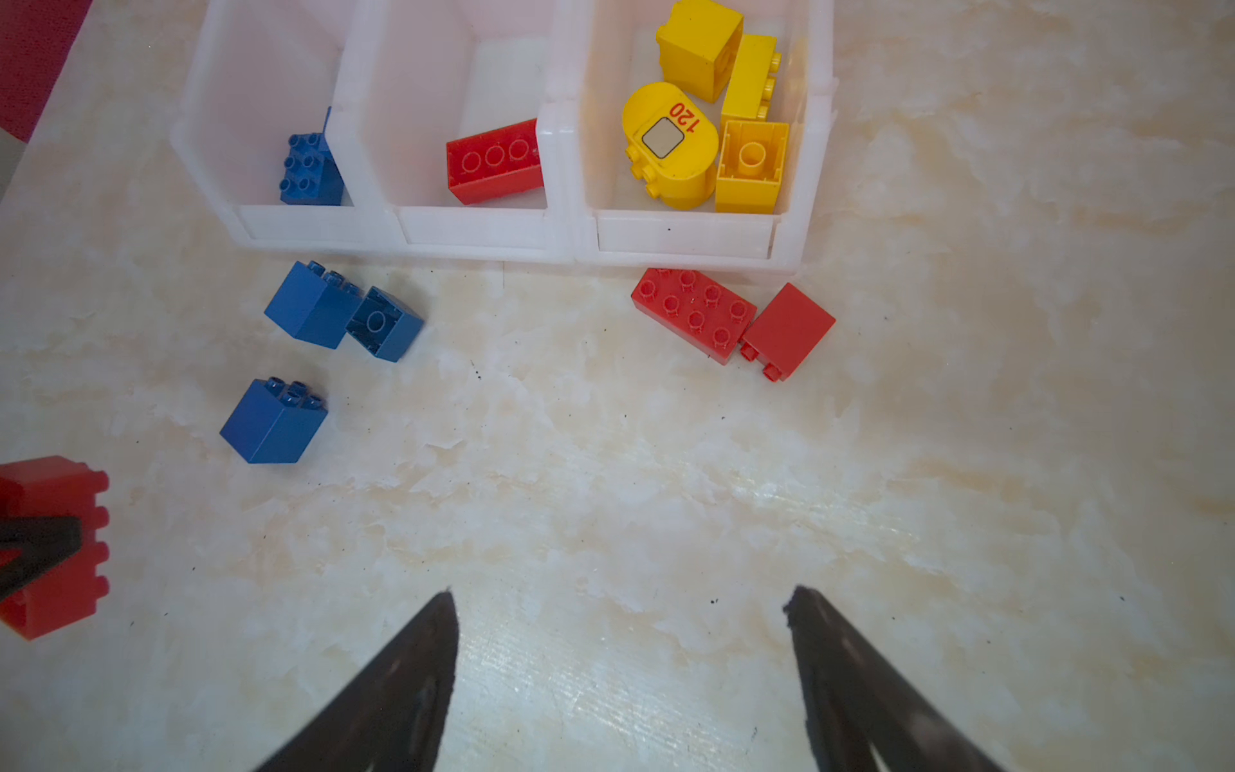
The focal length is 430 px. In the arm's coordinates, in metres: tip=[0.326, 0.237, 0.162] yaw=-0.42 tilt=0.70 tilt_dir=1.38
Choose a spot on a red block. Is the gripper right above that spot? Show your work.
Red block: pixel (495, 159)
Where the gripper would land: (671, 537)
Error right in the image: about -0.105 m
Error up in the image: about 0.214 m
Image right, in the arm's axes = (cos(yaw), sin(yaw)) = (cos(-0.42), sin(-0.42)) = (0.913, -0.408)
Image up, in the arm's axes = (-sin(yaw), cos(yaw)) = (0.408, 0.913)
Move = error right * image right + error up * image up = -0.105 * (0.913, -0.408) + 0.214 * (0.408, 0.913) = (-0.009, 0.238) m
Goal = tip + move = (0.326, 0.237) + (-0.009, 0.238) = (0.317, 0.475) m
Distance to move = sqrt((-0.009)^2 + 0.238^2) = 0.238 m
Lined up (within 0.02 m)? 0.238 >= 0.02, so no
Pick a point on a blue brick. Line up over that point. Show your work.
Blue brick: pixel (276, 419)
Where the gripper would land: (671, 537)
Error right in the image: about -0.236 m
Error up in the image: about 0.060 m
Image right, in the arm's axes = (cos(yaw), sin(yaw)) = (cos(-0.42), sin(-0.42)) = (0.913, -0.408)
Image up, in the arm's axes = (-sin(yaw), cos(yaw)) = (0.408, 0.913)
Move = error right * image right + error up * image up = -0.236 * (0.913, -0.408) + 0.060 * (0.408, 0.913) = (-0.191, 0.151) m
Goal = tip + move = (0.326, 0.237) + (-0.191, 0.151) = (0.135, 0.388) m
Distance to move = sqrt((-0.191)^2 + 0.151^2) = 0.243 m
Lined up before the move (within 0.02 m)? 0.243 >= 0.02, so no
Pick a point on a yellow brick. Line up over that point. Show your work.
Yellow brick: pixel (701, 36)
Where the gripper would land: (671, 537)
Error right in the image: about 0.024 m
Error up in the image: about 0.259 m
Image right, in the arm's axes = (cos(yaw), sin(yaw)) = (cos(-0.42), sin(-0.42)) = (0.913, -0.408)
Image up, in the arm's axes = (-sin(yaw), cos(yaw)) = (0.408, 0.913)
Move = error right * image right + error up * image up = 0.024 * (0.913, -0.408) + 0.259 * (0.408, 0.913) = (0.128, 0.227) m
Goal = tip + move = (0.326, 0.237) + (0.128, 0.227) = (0.454, 0.464) m
Distance to move = sqrt(0.128^2 + 0.227^2) = 0.261 m
Lined up before the move (within 0.02 m)? 0.261 >= 0.02, so no
